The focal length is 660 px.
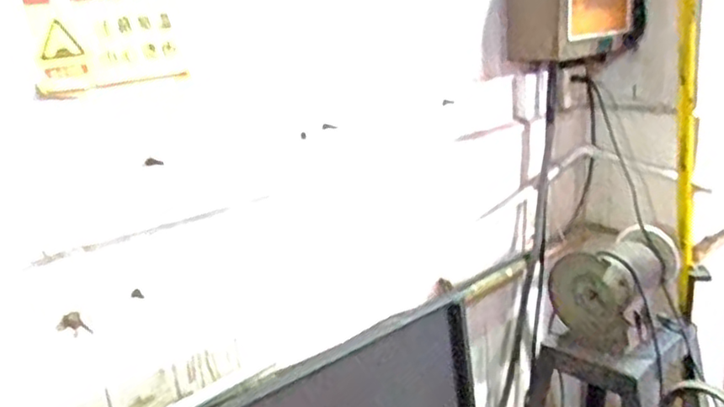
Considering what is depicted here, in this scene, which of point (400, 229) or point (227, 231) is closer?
point (227, 231)

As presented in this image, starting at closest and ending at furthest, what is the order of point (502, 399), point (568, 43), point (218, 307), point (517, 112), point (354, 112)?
1. point (218, 307)
2. point (354, 112)
3. point (568, 43)
4. point (517, 112)
5. point (502, 399)

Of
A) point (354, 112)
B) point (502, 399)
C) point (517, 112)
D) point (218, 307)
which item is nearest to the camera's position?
point (218, 307)

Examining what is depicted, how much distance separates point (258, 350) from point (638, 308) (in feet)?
2.400

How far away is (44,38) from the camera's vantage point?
0.781m

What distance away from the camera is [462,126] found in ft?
4.376

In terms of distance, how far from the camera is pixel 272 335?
1.072 metres

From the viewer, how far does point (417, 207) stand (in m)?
1.297

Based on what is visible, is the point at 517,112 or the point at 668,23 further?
the point at 517,112

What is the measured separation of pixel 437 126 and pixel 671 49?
1.518ft

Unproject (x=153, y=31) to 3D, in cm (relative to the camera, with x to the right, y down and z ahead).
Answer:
(-27.3, -22.6, 86.7)

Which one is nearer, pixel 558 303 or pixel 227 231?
pixel 227 231

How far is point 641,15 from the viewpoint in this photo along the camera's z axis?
55.50 inches

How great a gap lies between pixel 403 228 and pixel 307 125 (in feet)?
1.045

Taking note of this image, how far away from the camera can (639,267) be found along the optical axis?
141.6cm

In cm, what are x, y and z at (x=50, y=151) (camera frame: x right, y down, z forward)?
(-38.3, -6.4, 81.2)

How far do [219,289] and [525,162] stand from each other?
742 millimetres

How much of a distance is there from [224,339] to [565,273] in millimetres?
651

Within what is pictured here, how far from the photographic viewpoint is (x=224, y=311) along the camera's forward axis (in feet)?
3.330

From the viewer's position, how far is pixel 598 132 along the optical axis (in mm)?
1511

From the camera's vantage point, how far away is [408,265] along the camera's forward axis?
1.289 m

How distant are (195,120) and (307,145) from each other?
19.8 centimetres

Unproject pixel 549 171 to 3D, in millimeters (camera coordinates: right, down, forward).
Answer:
(405, -70, 1431)
